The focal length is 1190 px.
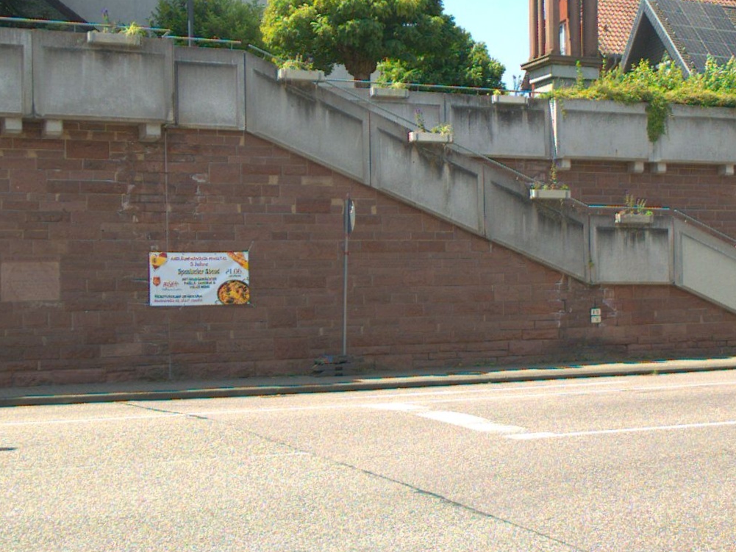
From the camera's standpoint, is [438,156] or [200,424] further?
[438,156]

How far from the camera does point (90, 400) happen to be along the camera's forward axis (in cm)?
1750

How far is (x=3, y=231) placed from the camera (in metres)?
19.1

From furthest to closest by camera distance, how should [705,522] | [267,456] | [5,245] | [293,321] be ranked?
[293,321] → [5,245] → [267,456] → [705,522]

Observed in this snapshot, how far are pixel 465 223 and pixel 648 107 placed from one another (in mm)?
6897

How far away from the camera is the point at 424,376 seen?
65.4 feet

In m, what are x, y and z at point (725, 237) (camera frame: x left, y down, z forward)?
(-8.44, -0.87, 27.68)

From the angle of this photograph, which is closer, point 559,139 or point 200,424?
point 200,424

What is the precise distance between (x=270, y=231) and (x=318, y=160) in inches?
58.1

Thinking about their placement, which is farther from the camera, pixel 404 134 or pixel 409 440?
pixel 404 134

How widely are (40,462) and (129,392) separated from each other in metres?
7.84

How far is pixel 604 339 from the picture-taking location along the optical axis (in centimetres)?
2318

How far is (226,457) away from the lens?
1007 centimetres

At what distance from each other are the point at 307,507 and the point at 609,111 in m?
19.7

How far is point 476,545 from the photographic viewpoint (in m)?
6.64

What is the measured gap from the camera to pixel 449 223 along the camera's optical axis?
72.2 ft

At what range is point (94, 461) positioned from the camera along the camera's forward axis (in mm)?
10036

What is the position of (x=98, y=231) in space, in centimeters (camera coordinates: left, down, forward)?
(438, -69, 1959)

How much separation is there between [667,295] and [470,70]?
15.7 meters

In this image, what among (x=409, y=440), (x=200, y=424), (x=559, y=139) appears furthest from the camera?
(x=559, y=139)

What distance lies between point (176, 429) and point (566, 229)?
40.7ft

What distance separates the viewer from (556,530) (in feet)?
23.0

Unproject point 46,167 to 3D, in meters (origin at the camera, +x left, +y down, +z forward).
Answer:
(5.14, -1.66, 19.28)
